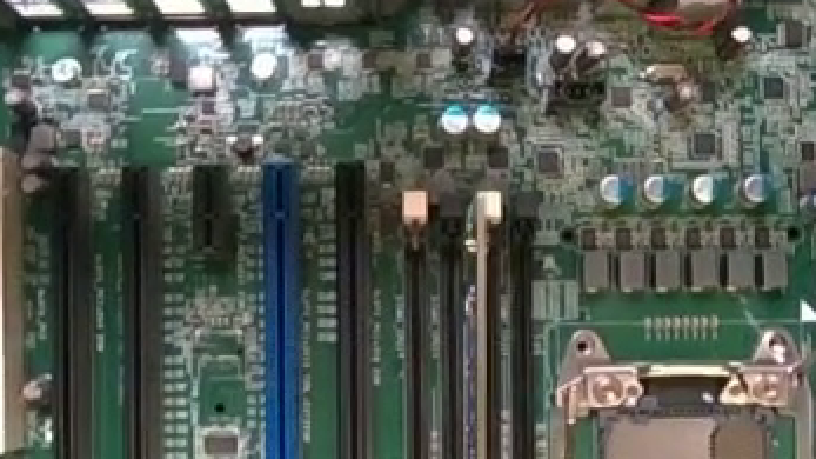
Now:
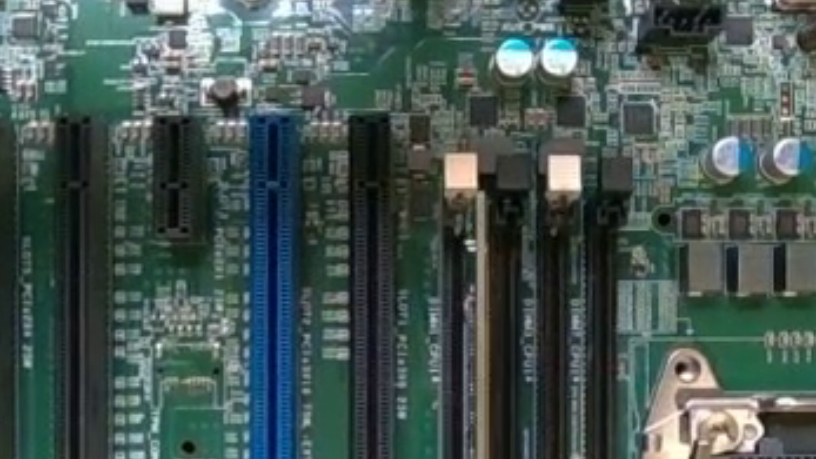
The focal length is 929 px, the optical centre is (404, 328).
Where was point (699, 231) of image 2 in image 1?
[594, 244]
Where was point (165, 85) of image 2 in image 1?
[200, 142]
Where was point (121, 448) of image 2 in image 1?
[170, 409]
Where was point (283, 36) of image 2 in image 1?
[286, 104]
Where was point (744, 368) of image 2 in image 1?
[628, 344]
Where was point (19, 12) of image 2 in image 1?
[92, 89]
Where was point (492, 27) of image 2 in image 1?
[440, 96]
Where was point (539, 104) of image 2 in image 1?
[475, 153]
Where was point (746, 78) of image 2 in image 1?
[627, 131]
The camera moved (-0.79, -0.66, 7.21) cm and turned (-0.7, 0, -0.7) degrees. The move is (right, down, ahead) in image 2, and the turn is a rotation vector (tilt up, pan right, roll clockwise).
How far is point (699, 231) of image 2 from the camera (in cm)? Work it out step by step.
In image 1: (594, 244)
Lens distortion: small
With the camera's turn undone = (594, 244) rotated by (0.7, 0, 0.7) degrees = (595, 235)
Shift in x = 595 - 699 = -104 px
Pixels from centre = 595 - 404 = 191 px
Depth = (focal length · move right - pixels from centre · move ahead) / shift = (929 · (-0.79) - 191 · 7.21) / (-104) = (-733.91 - 1377.11) / (-104) = -2111.02 / (-104) = 20.3 cm
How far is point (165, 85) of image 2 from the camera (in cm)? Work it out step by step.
In image 1: (200, 142)
Lens distortion: small
With the camera's turn undone = (200, 142) rotated by (0.7, 0, 0.7) degrees = (202, 128)
Shift in y = 128 - 85 = 43 px
Pixels from centre = 128 - 328 = -200 px
Depth = (focal length · move down - pixels from centre · move ahead) / shift = (929 · (-0.66) - (-200) · 7.21) / 43 = (-613.14 - (-1442)) / 43 = 828.86 / 43 = 19.3 cm
